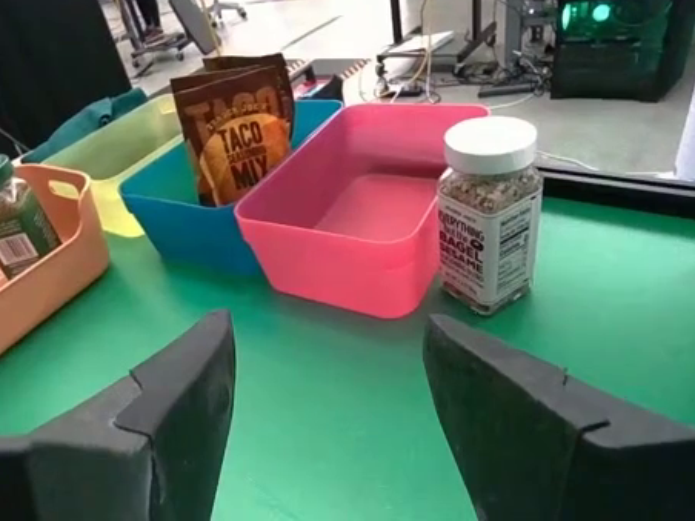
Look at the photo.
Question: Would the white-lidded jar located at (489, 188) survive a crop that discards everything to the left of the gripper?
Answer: Yes

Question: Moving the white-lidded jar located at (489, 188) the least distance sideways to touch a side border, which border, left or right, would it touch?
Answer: Right

